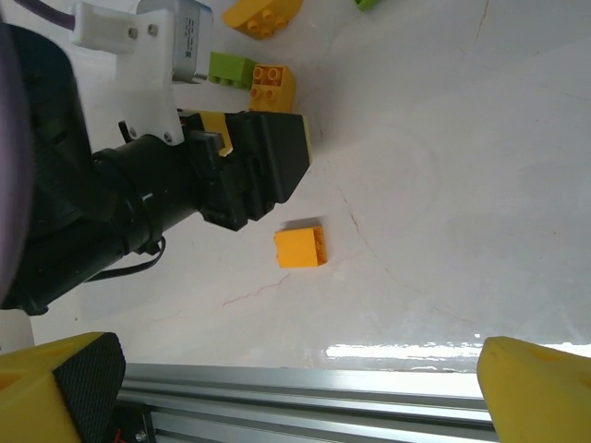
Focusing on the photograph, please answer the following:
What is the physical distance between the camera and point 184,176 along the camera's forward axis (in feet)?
0.672

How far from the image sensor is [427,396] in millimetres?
266

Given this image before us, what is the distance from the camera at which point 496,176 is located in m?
0.226

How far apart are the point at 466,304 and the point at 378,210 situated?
0.288ft

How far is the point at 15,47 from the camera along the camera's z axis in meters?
0.118

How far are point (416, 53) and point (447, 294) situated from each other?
6.54 inches

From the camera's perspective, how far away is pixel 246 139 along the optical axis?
0.211 meters

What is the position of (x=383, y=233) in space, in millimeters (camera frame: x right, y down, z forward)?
(67, 9, 270)

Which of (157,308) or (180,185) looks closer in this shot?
(180,185)

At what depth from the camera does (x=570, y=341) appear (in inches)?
8.37

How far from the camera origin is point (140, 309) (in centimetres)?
45.5

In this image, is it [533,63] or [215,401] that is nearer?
[533,63]

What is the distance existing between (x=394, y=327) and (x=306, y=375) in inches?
3.99

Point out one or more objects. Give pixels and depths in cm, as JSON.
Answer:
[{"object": "aluminium rail", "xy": [305, 401], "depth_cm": 33.1}, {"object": "orange lego", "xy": [300, 247], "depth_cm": 29.5}]

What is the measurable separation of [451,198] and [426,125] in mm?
53

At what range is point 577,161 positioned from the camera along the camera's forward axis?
0.665ft

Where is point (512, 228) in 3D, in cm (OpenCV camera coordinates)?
(13.6, 0.4, 22.3)
